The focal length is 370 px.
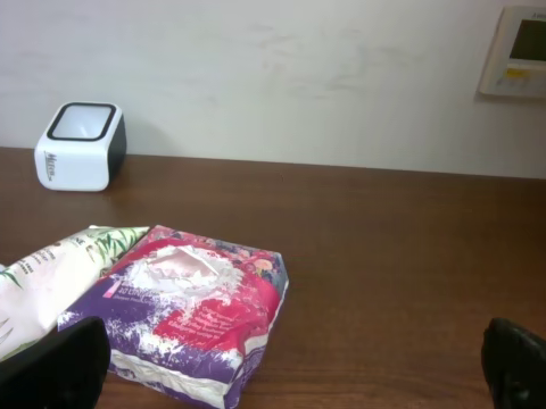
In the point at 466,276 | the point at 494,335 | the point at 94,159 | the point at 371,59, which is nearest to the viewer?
the point at 494,335

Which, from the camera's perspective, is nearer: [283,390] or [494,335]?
[494,335]

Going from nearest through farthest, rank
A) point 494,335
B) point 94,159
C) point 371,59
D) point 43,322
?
point 494,335
point 43,322
point 94,159
point 371,59

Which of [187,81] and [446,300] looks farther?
[187,81]

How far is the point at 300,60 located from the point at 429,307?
0.390 meters

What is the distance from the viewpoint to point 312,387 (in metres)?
0.270

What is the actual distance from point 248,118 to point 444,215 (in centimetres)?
33.1

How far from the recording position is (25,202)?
473 mm

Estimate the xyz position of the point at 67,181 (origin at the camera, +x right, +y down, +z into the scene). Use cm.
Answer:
(-27.0, -3.1, 49.7)

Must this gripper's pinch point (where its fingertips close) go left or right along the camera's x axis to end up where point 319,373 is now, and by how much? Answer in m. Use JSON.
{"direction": "right", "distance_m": 0.031}

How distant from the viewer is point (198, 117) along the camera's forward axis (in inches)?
23.46

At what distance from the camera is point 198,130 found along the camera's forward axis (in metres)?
0.605

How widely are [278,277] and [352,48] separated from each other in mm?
395

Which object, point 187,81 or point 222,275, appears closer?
point 222,275

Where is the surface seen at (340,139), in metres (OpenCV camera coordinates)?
(0.113, -0.109, 0.611)

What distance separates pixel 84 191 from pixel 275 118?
29.8cm

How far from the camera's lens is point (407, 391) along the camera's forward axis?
0.270 m

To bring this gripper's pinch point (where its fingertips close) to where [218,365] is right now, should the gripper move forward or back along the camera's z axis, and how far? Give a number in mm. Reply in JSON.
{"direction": "forward", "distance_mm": 131}

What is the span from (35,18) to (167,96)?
200 millimetres

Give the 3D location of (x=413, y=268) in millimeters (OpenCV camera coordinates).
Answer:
(155, 71, 400)

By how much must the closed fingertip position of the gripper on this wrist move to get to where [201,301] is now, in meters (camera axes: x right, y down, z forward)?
(-0.053, 0.032, 0.161)

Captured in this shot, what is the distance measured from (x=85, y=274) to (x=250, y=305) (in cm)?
16.4

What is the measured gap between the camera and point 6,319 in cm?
26.6

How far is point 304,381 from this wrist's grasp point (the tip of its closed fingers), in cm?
20.5

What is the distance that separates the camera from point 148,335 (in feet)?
0.777

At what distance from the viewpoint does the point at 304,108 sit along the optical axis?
23.10 inches

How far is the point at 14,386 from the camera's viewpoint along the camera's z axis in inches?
2.66
